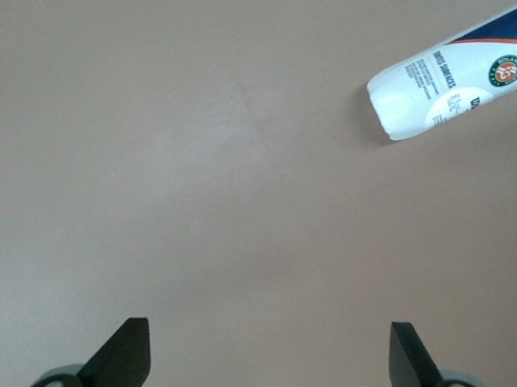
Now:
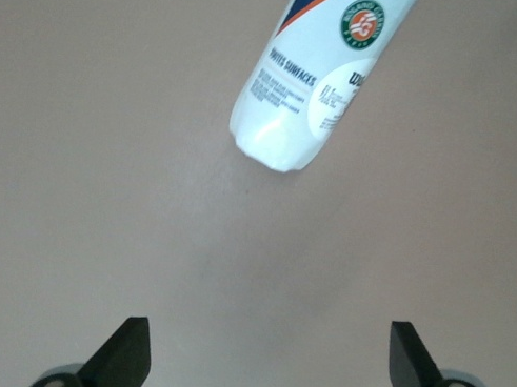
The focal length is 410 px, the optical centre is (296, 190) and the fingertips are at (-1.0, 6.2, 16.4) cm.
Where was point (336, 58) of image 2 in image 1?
[476, 81]
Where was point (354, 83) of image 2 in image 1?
[472, 104]
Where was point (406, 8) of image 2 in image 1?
out of view
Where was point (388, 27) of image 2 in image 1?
out of view
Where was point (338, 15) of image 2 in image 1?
[496, 56]
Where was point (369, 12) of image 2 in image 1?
[514, 66]
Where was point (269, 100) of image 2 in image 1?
[416, 80]
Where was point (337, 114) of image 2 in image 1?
[447, 117]
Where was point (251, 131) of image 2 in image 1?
[388, 92]
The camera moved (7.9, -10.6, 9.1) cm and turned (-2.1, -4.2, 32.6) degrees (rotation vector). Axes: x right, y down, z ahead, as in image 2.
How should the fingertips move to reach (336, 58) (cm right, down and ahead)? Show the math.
Same point in image 1: (476, 81)
Lens distortion: small
With the camera's turn undone = (476, 81) rotated by (2.1, 4.2, -32.6) degrees = (418, -30)
Disparity in y = -30 − 58 = -88 px
Pixels from centre = -30 − 190 = -220 px
Depth = (focal length × move down − pixels from centre × move ahead) ÷ disparity = (410 × (-10.6) − (-220) × 9.1) ÷ (-88) = (-4346 − (-2002)) ÷ (-88) = -2344 ÷ (-88) = 26.6 cm
Right of the camera = (x − centre x) × depth ÷ focal length = (336 − 296) × 26.6 ÷ 410 = 2.6 cm
Down from the camera = (y − centre y) × depth ÷ focal length = (58 − 190) × 26.6 ÷ 410 = -8.6 cm
From the fingertips = (right, down, depth) − fingertips = (2.6, -8.6, 26.6) − (-1.0, 6.2, 16.4) = (3.6, -14.8, 10.2) cm
Would closing now pinch that exact spot? no
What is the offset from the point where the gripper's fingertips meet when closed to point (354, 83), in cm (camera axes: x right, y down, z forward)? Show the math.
Same point in image 1: (472, 104)
Lens distortion: small
With the camera's turn undone = (472, 104) rotated by (2.1, 4.2, -32.6) degrees = (427, -7)
Disparity in y = -7 − 83 = -90 px
Pixels from centre = -7 − 190 = -197 px
Depth = (focal length × move down − pixels from centre × move ahead) ÷ disparity = (410 × (-10.6) − (-197) × 9.1) ÷ (-90) = (-4346 − (-1792.7)) ÷ (-90) = -2553.3 ÷ (-90) = 28.4 cm
Right of the camera = (x − centre x) × depth ÷ focal length = (354 − 296) × 28.4 ÷ 410 = 4.0 cm
Down from the camera = (y − centre y) × depth ÷ focal length = (83 − 190) × 28.4 ÷ 410 = -7.4 cm
From the fingertips = (right, down, depth) − fingertips = (4.0, -7.4, 28.4) − (-1.0, 6.2, 16.4) = (5.0, -13.6, 12.0) cm
Would closing now pinch that exact spot? no
